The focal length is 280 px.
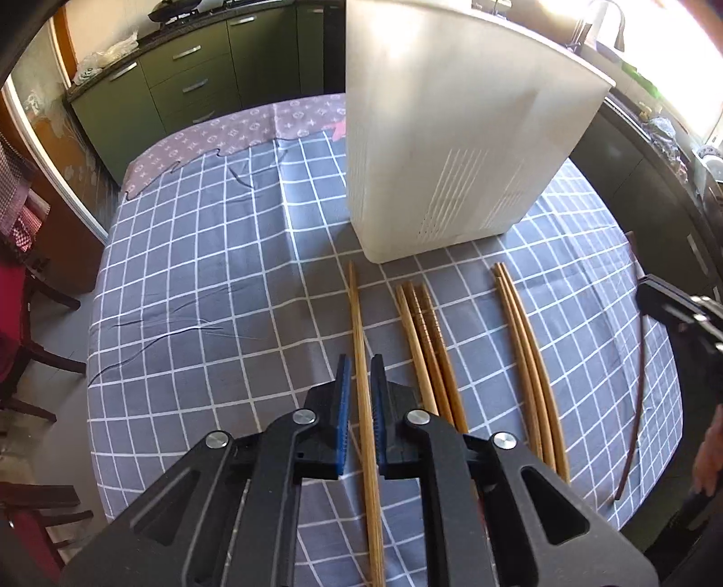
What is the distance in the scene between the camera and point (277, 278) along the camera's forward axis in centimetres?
17.9

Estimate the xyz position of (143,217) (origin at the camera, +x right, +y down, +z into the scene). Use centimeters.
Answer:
(-20.7, -7.5, 20.0)

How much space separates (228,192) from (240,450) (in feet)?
0.699

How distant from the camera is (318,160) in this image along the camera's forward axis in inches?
9.04

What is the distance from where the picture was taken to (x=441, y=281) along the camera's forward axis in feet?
0.602

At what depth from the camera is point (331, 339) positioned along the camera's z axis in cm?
16.4

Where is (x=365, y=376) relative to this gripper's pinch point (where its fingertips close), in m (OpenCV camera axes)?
(0.004, 0.011, 0.023)

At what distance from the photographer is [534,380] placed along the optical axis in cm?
15.2

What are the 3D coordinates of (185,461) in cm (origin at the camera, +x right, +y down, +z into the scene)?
(-4.6, 4.4, 5.4)

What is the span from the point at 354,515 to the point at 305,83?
6.197 feet

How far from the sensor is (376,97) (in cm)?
8.1

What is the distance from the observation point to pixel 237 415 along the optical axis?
0.141 meters

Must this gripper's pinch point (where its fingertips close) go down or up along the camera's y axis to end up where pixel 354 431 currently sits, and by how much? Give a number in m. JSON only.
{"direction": "down", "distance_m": 0.041}

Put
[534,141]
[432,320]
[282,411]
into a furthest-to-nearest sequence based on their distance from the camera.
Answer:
[432,320] → [282,411] → [534,141]

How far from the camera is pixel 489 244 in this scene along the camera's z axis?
0.200m

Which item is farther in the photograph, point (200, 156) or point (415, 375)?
point (200, 156)

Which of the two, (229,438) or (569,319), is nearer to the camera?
(229,438)

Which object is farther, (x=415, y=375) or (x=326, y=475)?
(x=415, y=375)

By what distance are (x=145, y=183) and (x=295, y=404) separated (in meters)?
0.283

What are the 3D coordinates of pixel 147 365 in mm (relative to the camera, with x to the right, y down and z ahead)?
(-145, 48, 147)

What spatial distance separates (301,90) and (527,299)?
1866 millimetres

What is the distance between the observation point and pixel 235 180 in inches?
8.55

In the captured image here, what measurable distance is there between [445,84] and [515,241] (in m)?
0.170

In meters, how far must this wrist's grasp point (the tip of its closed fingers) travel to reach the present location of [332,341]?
0.037

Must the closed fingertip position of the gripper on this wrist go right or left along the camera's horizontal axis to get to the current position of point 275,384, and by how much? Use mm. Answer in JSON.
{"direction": "left", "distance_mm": 48}

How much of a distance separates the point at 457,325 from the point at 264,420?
0.132 meters

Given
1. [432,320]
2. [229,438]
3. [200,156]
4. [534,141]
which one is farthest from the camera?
[200,156]
